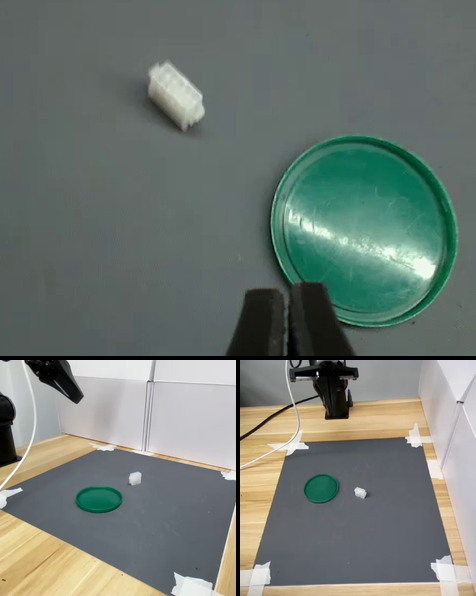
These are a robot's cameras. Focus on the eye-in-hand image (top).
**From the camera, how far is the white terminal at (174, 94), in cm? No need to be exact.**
roughly 28 cm

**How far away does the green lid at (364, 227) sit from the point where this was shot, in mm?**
roughly 295 mm

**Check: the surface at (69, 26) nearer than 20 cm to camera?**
no

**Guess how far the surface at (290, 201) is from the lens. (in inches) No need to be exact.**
roughly 12 in

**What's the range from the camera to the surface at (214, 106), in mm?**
roughly 306 mm

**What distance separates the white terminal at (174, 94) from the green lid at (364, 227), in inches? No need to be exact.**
roughly 4 in

